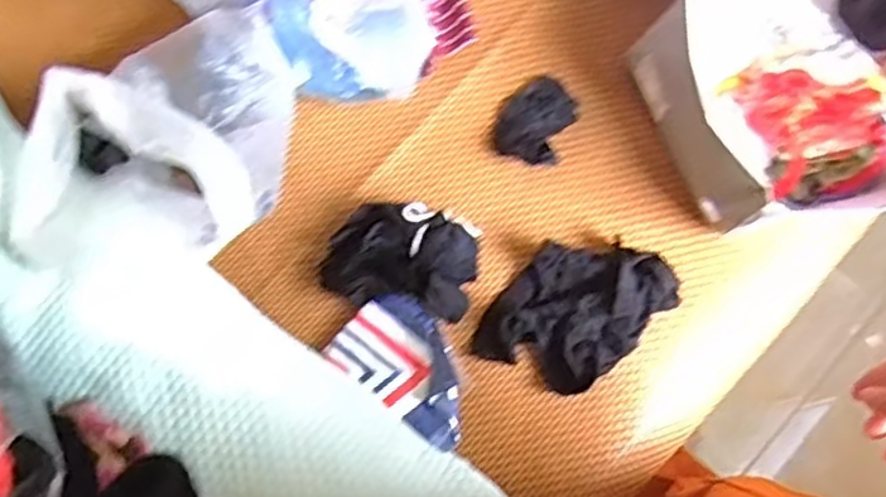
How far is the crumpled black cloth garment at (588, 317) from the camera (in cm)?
75.4
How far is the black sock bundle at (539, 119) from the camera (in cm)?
80.7
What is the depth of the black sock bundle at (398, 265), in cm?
76.1
